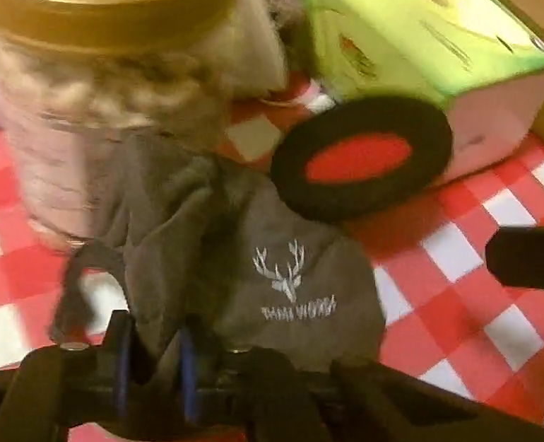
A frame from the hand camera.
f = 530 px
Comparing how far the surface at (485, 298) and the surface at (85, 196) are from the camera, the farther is the surface at (485, 298).
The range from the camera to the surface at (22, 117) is 6 inches.
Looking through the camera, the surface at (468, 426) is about 3 inches away.
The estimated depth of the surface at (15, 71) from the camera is 6 inches.
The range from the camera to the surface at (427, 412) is 3 inches.
